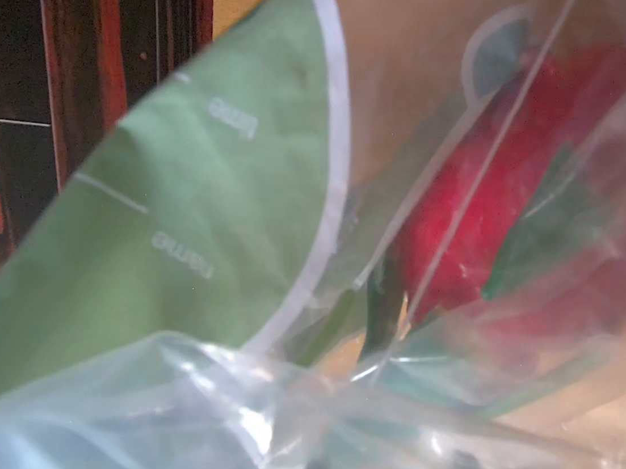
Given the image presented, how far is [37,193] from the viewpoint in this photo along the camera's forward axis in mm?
542

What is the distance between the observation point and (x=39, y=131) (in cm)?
52.6

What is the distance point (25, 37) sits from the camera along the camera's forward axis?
1.632 feet

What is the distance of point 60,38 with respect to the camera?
513 mm

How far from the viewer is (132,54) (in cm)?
55.0

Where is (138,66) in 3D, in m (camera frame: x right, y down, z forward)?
(-0.218, -0.200, 0.558)

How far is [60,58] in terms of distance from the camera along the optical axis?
518 millimetres

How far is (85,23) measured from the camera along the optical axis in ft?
1.703

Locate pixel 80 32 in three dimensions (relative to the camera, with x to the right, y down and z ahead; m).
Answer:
(-0.263, -0.218, 0.519)

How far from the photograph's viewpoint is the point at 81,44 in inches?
20.59

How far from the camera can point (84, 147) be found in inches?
21.79
